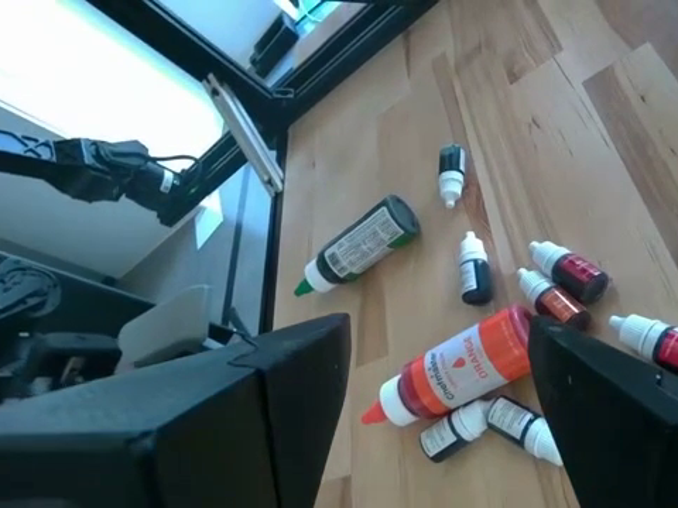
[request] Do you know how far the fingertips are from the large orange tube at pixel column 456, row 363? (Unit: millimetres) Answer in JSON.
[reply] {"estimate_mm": 135}
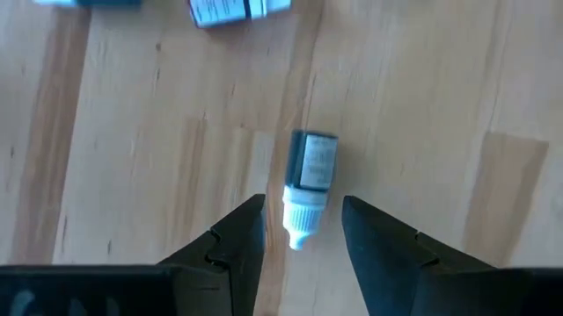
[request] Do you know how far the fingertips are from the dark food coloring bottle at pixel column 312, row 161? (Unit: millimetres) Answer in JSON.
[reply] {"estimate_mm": 19}
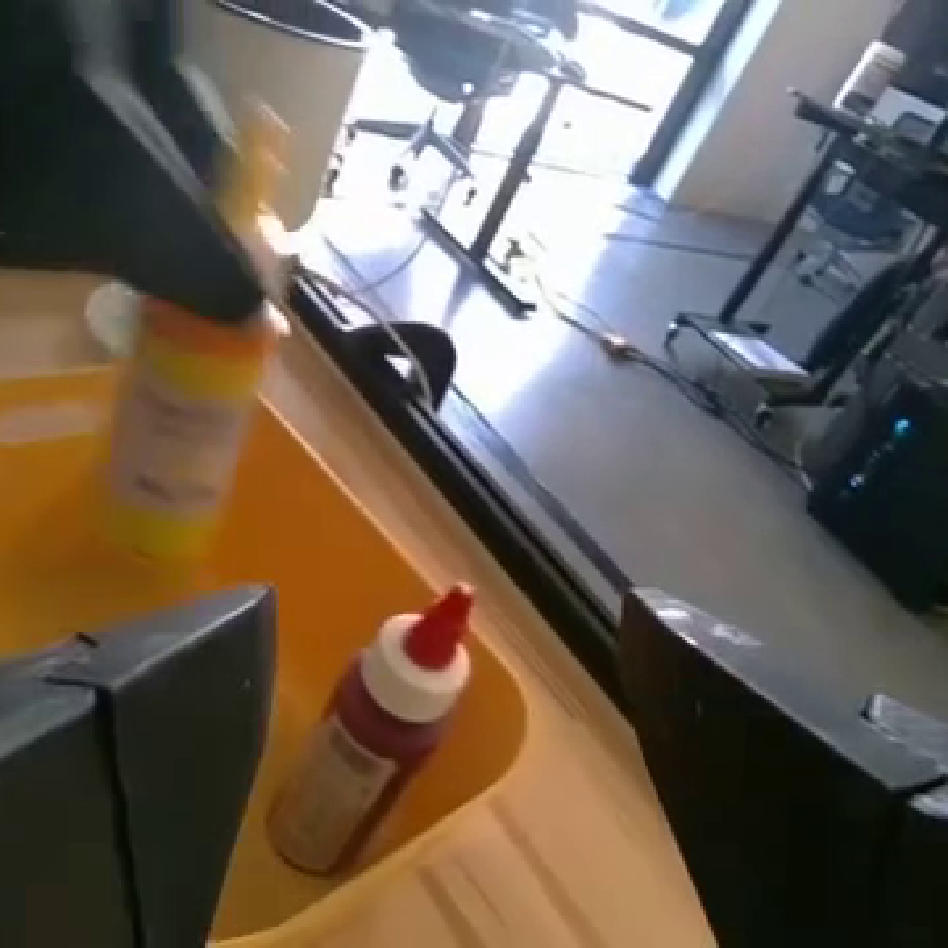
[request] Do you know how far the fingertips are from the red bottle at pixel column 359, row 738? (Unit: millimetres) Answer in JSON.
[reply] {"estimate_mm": 140}
